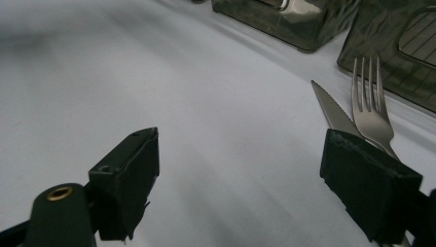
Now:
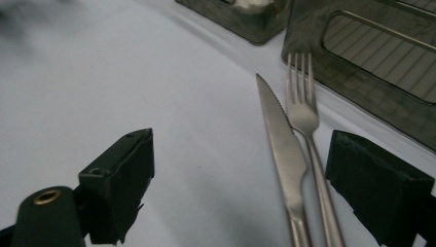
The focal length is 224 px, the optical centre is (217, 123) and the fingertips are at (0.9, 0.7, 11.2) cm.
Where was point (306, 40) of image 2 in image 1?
[375, 43]
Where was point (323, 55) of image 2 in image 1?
[396, 58]
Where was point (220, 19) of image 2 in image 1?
[265, 27]
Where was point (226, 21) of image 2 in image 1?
[272, 29]
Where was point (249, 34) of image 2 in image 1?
[298, 41]
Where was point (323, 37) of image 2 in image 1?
[399, 38]
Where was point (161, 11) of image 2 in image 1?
[201, 20]
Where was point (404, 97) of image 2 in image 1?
out of view
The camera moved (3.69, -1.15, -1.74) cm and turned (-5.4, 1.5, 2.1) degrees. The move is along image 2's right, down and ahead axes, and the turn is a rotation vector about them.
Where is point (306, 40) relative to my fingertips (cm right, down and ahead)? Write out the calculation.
Same point in image 1: (375, 43)
Lens distortion: small
Corrected for the turn = (375, 43) rotated by (5.4, -1.5, -2.1) degrees = (369, 14)
Parallax in x = 369 - 306 = 63 px
Pixels from centre = 369 - 217 = 152 px
Depth = (focal length × move right - pixels from centre × move ahead) / parallax = (224 × 3.69 - 152 × (-1.74)) / 63 = (826.56 - (-264.48)) / 63 = 1091.04 / 63 = 17.3 cm
Right of the camera = (x - centre x) × depth / focal length = (306 - 217) × 17.3 / 224 = 6.9 cm
Down from the camera = (y - centre y) × depth / focal length = (40 - 123) × 17.3 / 224 = -6.4 cm
From the fingertips = (right, down, depth) - fingertips = (6.9, -6.4, 17.3) - (0.9, 0.7, 11.2) = (6.0, -7.1, 6.1) cm
Between the fingers? no
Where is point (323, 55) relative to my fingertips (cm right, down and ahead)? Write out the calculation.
Same point in image 1: (396, 58)
Lens distortion: small
Corrected for the turn = (396, 58) rotated by (5.4, -1.5, -2.1) degrees = (389, 29)
Parallax in x = 389 - 323 = 66 px
Pixels from centre = 389 - 217 = 172 px
Depth = (focal length × move right - pixels from centre × move ahead) / parallax = (224 × 3.69 - 172 × (-1.74)) / 66 = (826.56 - (-299.28)) / 66 = 1125.84 / 66 = 17.1 cm
Right of the camera = (x - centre x) × depth / focal length = (323 - 217) × 17.1 / 224 = 8.1 cm
Down from the camera = (y - centre y) × depth / focal length = (55 - 123) × 17.1 / 224 = -5.2 cm
From the fingertips = (right, down, depth) - fingertips = (8.1, -5.2, 17.1) - (0.9, 0.7, 11.2) = (7.2, -5.9, 5.9) cm
Between the fingers? no
